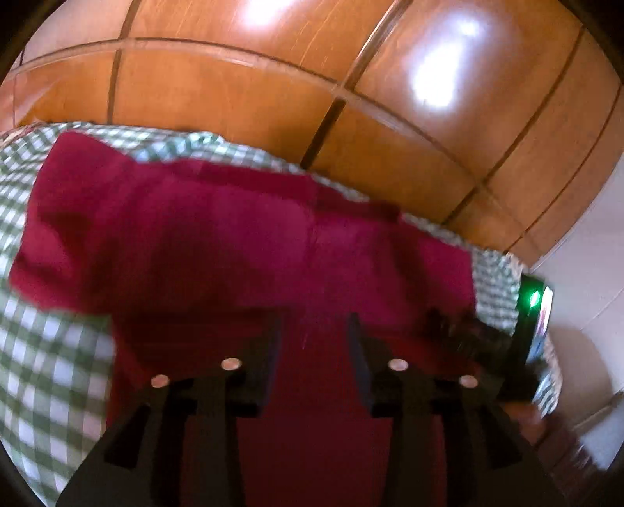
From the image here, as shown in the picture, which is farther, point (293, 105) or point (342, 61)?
point (293, 105)

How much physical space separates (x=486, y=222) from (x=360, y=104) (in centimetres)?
53.1

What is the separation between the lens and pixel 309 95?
33.5 centimetres

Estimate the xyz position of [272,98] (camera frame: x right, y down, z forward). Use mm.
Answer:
(-65, -275, 332)

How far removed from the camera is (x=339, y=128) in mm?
386

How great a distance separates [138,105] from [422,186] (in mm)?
622

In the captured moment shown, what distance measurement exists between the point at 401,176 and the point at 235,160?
34.8 centimetres

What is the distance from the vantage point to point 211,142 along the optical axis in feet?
0.976

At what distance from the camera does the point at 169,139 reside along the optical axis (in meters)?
0.243

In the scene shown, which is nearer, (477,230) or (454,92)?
(454,92)

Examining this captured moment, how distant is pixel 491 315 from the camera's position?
36.9 centimetres

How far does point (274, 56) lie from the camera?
274mm

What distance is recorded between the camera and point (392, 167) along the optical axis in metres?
0.453

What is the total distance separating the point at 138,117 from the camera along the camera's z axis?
0.984ft

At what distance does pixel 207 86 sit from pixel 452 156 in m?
0.507

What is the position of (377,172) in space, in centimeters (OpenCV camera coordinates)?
(13.7, -18.5, 46.2)
